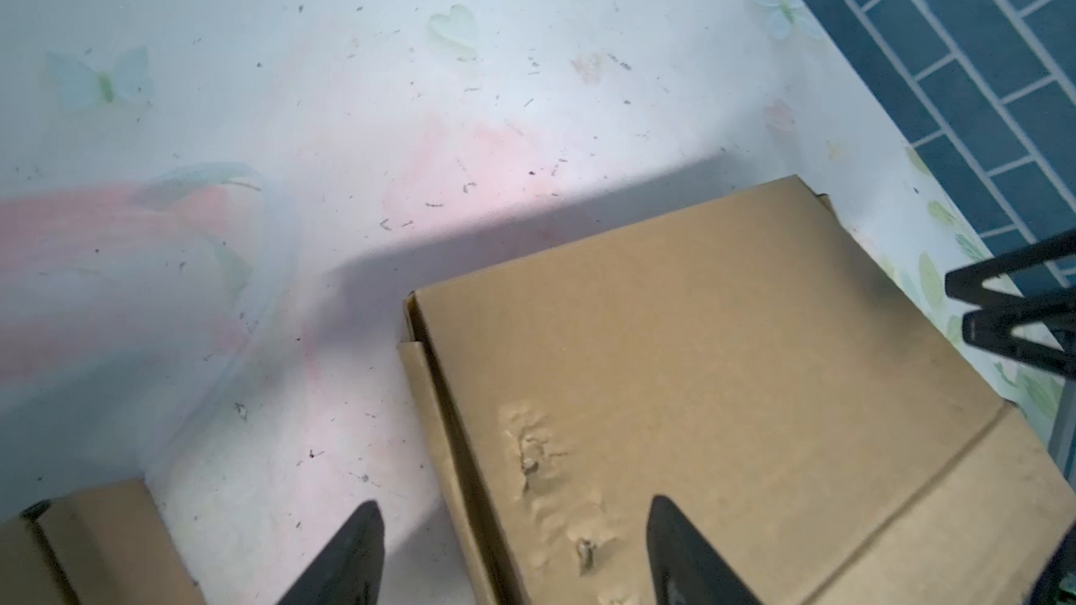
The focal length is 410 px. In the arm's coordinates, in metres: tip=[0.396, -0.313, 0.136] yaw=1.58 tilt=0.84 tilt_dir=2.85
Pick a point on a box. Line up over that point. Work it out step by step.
Box: at (701, 357)
Going straight down, the gripper lands at: (447, 481)
Gap right in the picture ≈ 0.112 m
Gap up in the picture ≈ 0.046 m
Picture right, in the arm's axes = (cos(yaw), sin(yaw)) = (cos(1.58), sin(1.58)) = (-0.009, 1.000)
Picture up, in the arm's axes = (-sin(yaw), cos(yaw)) = (-1.000, -0.009)
Move = gap right * picture right + gap up * picture up = 0.112 * (-0.009, 1.000) + 0.046 * (-1.000, -0.009) = (-0.047, 0.112) m
Goal = tip + move = (0.396, -0.313) + (-0.047, 0.112) = (0.349, -0.201) m
Distance to move = sqrt((-0.047)^2 + 0.112^2) = 0.121 m
Lined up before moving (within 0.02 m)? 0.121 >= 0.02, so no
